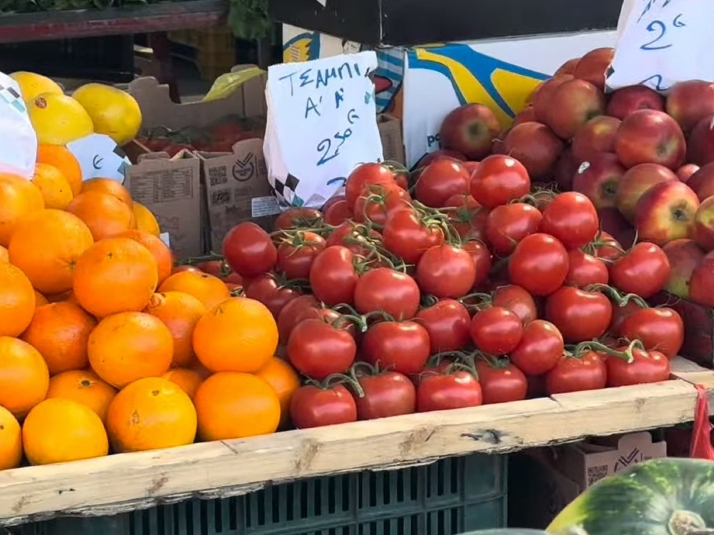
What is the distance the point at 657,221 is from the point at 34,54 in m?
4.78

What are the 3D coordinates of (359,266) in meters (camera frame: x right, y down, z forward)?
(0.00, 0.00, 1.99)

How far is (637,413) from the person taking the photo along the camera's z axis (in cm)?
184

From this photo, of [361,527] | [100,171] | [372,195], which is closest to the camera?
[361,527]

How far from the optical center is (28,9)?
16.2ft

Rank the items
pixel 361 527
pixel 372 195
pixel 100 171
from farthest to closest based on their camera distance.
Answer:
pixel 100 171
pixel 372 195
pixel 361 527

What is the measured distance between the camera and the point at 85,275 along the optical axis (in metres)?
1.77

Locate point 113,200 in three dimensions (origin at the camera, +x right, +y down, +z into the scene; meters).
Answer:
(-0.43, -0.12, 2.11)

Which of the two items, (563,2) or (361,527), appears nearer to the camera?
(361,527)

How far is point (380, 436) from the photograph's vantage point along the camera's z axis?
1.71 m

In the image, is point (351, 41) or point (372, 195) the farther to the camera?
point (351, 41)

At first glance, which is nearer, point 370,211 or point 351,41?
point 370,211

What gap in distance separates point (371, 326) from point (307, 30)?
147 centimetres

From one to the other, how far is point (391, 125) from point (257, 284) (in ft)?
2.66

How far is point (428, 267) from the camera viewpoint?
1.96 meters

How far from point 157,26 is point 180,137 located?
2.13 m

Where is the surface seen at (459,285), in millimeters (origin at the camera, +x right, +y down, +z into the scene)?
(172, 29, 1965)

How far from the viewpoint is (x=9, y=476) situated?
1.58 m

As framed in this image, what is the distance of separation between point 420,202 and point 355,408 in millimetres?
598

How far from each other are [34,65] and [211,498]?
198 inches

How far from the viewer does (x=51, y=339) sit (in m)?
1.79

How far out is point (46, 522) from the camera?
1693 mm

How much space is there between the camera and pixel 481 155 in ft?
8.88
